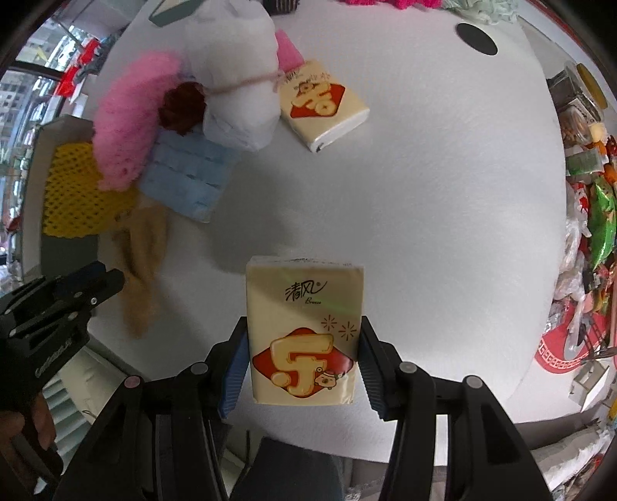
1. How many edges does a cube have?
12 edges
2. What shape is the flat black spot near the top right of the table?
Oval, nearly round
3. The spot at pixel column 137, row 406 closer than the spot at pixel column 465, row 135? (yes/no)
Yes
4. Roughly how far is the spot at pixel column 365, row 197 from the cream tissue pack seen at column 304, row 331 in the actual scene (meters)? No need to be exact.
That's roughly 0.11 meters.
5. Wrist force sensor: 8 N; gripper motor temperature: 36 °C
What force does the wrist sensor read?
8 N
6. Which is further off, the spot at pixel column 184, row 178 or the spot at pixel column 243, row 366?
the spot at pixel column 184, row 178
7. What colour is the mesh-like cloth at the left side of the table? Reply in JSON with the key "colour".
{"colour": "yellow"}
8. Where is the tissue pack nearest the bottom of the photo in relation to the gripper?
It is between the two black fingers of the gripper.
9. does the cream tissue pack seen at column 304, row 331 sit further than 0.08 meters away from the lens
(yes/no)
Yes
